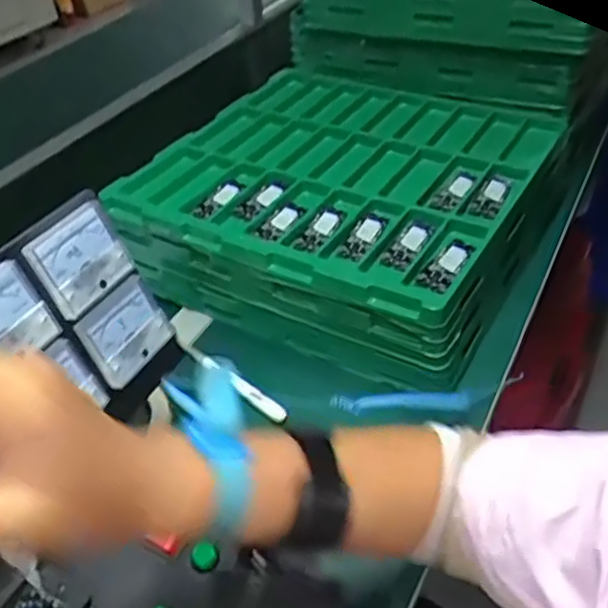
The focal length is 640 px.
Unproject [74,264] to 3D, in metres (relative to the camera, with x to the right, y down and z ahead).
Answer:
(-0.158, -0.027, 0.443)

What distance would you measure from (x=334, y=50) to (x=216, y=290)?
1.719 ft

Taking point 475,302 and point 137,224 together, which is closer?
point 475,302

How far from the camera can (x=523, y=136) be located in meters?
0.796

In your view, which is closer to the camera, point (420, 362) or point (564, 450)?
point (564, 450)

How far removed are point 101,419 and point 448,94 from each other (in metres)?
0.846

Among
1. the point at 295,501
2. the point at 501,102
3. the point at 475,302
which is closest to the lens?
the point at 295,501

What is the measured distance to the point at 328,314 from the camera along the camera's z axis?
23.64 inches

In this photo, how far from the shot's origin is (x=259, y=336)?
0.681 m

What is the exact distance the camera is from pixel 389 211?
0.655 metres

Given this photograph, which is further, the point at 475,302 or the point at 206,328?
the point at 206,328

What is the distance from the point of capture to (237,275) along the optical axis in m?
0.639

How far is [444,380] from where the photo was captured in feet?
1.926

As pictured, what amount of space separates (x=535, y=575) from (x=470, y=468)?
0.068 meters

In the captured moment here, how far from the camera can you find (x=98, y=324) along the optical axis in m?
0.460

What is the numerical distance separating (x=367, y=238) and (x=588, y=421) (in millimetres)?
1229

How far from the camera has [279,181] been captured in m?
0.718

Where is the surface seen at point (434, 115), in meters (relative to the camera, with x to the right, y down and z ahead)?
(0.180, -0.261, 0.891)

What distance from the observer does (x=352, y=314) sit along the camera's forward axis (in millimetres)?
583

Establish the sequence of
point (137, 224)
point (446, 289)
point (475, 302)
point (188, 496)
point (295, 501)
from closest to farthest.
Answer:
point (188, 496) → point (295, 501) → point (446, 289) → point (475, 302) → point (137, 224)

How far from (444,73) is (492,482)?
2.562ft

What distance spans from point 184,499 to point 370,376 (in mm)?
363

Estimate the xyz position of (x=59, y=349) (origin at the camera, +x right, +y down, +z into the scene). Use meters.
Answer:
(-0.164, 0.030, 0.432)
